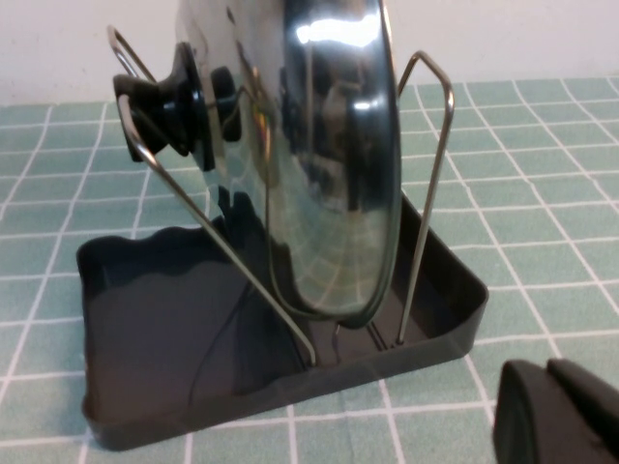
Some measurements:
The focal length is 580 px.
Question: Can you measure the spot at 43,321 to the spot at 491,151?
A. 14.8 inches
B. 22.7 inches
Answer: A. 14.8 inches

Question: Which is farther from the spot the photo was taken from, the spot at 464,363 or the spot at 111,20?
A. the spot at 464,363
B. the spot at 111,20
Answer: B. the spot at 111,20

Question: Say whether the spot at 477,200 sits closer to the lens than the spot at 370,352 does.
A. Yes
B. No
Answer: B. No

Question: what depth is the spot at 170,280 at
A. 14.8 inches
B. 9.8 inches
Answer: A. 14.8 inches

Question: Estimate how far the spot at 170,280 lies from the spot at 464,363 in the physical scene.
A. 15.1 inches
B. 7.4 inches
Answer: B. 7.4 inches

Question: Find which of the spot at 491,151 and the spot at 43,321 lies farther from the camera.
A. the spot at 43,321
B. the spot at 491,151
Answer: B. the spot at 491,151

